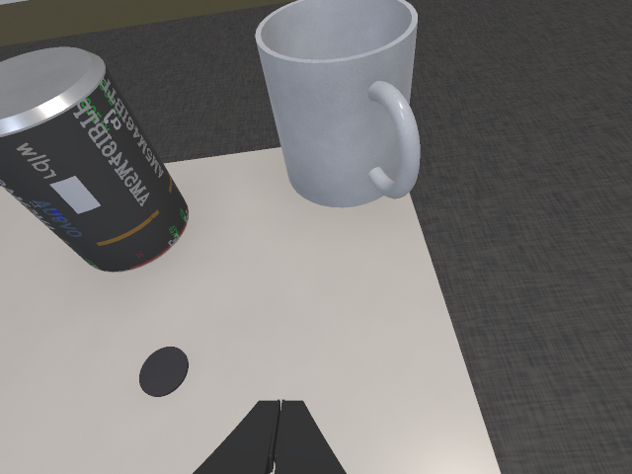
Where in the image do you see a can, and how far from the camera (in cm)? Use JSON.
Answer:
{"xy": [85, 160], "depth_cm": 16.7}

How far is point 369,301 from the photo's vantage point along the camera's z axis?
19.7 centimetres

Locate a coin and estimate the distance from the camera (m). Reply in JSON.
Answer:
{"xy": [163, 371], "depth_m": 0.184}

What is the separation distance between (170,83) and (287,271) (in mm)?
283

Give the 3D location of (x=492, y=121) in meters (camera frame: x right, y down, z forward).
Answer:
(0.138, -0.090, 0.281)

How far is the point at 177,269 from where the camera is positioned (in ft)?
0.74

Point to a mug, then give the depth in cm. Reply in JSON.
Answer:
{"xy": [342, 97], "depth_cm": 17.8}

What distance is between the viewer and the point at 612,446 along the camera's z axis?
5.77 inches

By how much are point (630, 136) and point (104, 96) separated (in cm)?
33.3

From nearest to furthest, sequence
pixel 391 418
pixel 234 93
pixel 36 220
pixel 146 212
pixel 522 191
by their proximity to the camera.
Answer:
pixel 391 418
pixel 146 212
pixel 522 191
pixel 36 220
pixel 234 93

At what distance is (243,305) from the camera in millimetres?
205

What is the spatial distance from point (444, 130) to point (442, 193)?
6.8 centimetres

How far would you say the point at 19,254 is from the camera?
0.25m

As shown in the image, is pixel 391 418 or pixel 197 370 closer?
pixel 391 418

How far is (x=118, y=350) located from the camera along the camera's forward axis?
197 millimetres

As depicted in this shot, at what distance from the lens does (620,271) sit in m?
0.19

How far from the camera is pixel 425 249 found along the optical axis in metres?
0.21

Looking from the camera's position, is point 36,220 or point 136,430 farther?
point 36,220

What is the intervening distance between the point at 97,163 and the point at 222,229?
8.7cm

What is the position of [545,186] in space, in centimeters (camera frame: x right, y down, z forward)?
(15.1, -3.3, 23.5)
